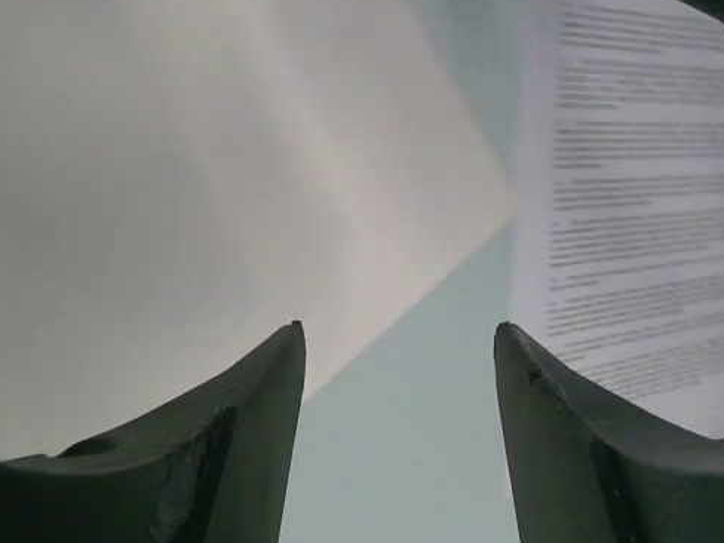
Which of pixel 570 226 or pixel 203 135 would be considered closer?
pixel 203 135

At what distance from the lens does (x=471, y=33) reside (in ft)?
0.814

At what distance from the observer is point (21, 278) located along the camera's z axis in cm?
20.4

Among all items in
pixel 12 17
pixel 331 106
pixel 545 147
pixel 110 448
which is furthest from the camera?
pixel 545 147

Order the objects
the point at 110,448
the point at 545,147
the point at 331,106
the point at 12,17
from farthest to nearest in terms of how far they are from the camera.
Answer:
the point at 545,147
the point at 331,106
the point at 12,17
the point at 110,448

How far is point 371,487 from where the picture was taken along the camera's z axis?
0.278m

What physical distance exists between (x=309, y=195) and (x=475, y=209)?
8.1cm

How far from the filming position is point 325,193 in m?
0.238

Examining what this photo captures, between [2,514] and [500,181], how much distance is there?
25.0 cm

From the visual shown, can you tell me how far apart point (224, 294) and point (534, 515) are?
156mm

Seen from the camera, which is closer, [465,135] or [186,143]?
[186,143]

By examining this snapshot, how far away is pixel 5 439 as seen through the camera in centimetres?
21.2

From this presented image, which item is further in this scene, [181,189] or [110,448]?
[181,189]

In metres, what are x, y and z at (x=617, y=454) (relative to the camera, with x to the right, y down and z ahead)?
(0.031, 0.022, 0.068)

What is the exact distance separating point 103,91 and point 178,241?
5.7 cm

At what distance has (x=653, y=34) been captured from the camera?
0.938 ft

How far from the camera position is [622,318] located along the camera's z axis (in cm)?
31.9

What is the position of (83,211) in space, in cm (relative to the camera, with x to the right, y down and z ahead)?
(-9.6, -2.1, 20.7)

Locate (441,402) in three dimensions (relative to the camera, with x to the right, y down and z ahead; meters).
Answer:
(0.039, 0.065, 0.284)

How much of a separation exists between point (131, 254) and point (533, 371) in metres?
0.160

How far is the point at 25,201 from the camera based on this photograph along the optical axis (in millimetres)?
200

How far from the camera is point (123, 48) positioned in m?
0.201

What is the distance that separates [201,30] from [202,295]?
0.318ft
